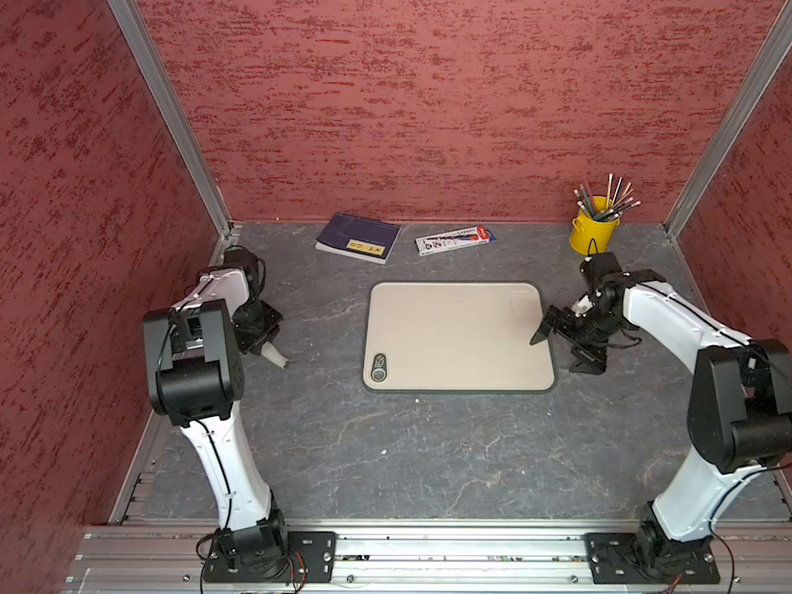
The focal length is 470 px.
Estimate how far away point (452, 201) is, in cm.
121.6
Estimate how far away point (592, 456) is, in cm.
86.7
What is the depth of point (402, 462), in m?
0.855
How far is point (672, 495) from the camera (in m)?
0.628
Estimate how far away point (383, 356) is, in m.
0.975
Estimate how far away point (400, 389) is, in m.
0.927
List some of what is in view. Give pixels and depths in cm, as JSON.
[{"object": "white blue pen box", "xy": [466, 237], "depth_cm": 118.7}, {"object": "pens in bucket", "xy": [619, 197], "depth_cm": 110.5}, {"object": "aluminium front rail", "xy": [415, 556], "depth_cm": 76.9}, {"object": "dark purple book", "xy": [362, 239], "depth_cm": 118.9}]
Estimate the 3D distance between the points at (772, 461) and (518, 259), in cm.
70.9
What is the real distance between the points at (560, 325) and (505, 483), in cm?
29.8
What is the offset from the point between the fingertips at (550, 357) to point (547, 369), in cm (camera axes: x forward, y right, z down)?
5.2, 0.7, 3.4
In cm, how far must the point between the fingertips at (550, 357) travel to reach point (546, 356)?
7.1
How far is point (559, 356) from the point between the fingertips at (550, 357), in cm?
8.4
